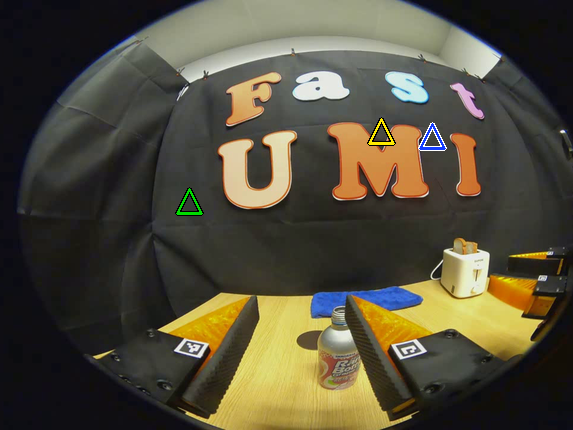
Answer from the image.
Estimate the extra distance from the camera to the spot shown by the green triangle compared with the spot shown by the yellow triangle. Around 107 mm.
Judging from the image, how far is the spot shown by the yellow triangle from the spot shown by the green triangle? Around 783 mm.
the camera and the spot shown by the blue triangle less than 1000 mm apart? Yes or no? Yes.
